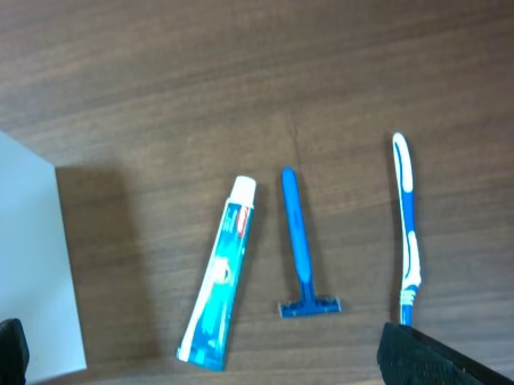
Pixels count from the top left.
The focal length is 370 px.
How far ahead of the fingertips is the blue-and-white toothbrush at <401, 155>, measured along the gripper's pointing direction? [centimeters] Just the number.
19.9

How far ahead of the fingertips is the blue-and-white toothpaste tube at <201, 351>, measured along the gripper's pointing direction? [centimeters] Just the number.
12.8

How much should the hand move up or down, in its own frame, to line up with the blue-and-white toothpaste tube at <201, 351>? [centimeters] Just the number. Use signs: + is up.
-13.8

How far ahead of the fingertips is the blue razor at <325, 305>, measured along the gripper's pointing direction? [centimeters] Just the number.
13.4

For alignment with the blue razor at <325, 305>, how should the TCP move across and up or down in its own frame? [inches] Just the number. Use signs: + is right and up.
3.1, -4.0

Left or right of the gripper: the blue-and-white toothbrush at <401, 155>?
right

